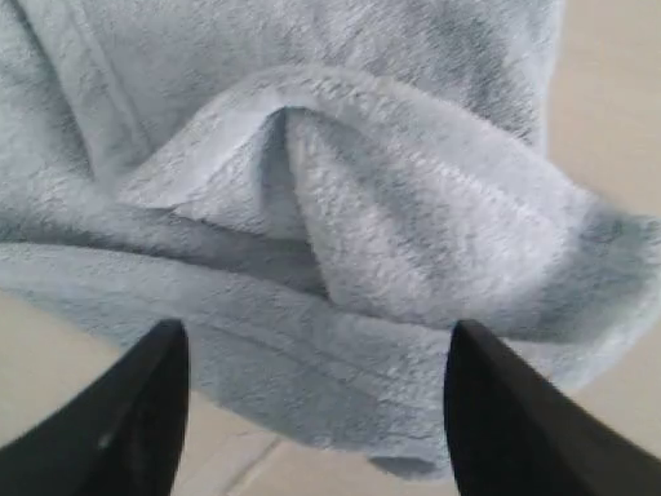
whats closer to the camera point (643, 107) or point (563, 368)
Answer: point (563, 368)
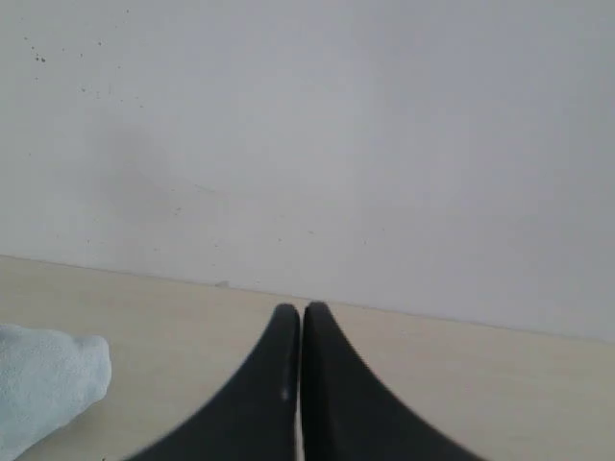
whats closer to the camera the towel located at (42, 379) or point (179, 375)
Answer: the towel located at (42, 379)
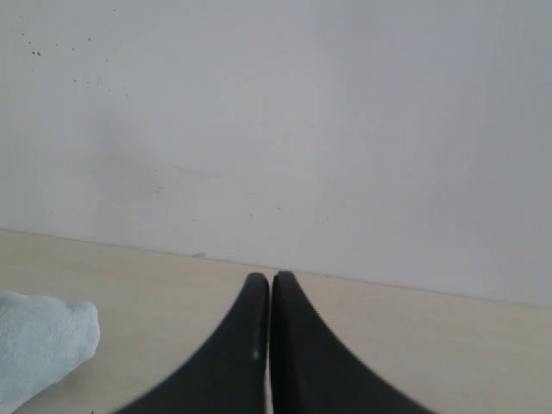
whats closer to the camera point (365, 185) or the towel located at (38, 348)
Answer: the towel located at (38, 348)
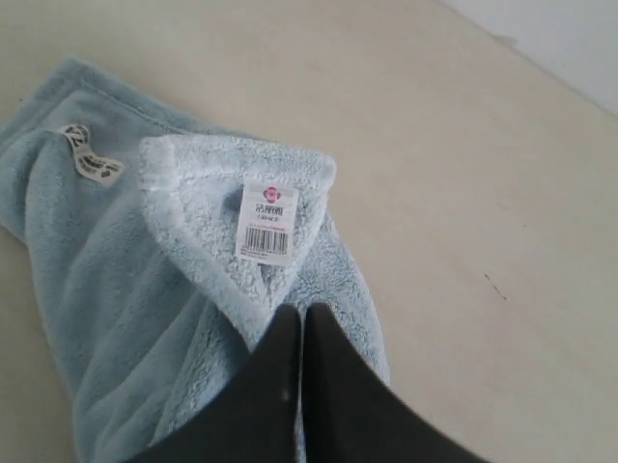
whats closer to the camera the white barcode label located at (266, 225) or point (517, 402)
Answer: the white barcode label located at (266, 225)
